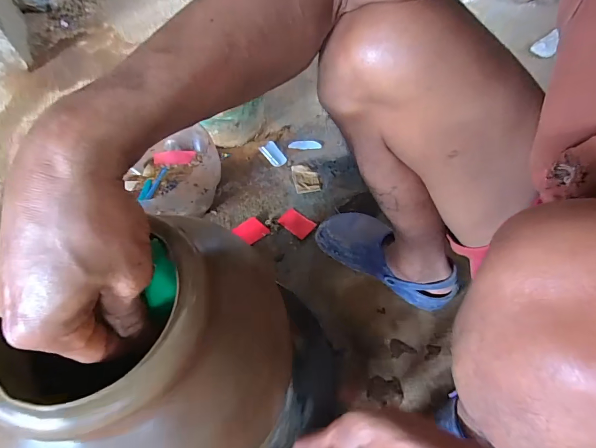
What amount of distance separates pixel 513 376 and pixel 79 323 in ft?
0.689

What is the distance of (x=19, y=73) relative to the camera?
1027 millimetres

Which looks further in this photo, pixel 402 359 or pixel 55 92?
pixel 55 92

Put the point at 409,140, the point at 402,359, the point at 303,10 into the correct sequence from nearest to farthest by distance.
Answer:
the point at 303,10, the point at 409,140, the point at 402,359

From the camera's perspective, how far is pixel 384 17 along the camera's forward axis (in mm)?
237

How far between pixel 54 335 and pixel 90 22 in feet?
4.596

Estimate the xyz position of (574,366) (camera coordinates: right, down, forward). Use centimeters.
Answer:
(10.2, 5.2, 12.9)

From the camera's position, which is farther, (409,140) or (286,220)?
(286,220)

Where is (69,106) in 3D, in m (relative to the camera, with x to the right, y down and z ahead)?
(-0.114, -0.059, 0.175)

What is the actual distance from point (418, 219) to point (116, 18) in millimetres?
1307

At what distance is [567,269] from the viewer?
0.136 meters

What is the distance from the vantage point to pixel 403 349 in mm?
587

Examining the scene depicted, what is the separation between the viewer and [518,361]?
0.142 meters

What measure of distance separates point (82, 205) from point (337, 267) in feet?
1.796

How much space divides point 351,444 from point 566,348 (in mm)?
358

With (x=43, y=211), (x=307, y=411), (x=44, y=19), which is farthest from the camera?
(x=44, y=19)

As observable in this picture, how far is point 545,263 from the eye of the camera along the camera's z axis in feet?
0.462

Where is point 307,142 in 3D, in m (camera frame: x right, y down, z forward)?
(0.023, -0.196, 0.843)

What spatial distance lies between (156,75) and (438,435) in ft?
1.447

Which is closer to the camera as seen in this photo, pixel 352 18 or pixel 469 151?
pixel 352 18

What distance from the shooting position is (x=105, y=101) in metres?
0.178

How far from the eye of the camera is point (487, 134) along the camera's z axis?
0.291 meters

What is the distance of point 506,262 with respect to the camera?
0.152 metres
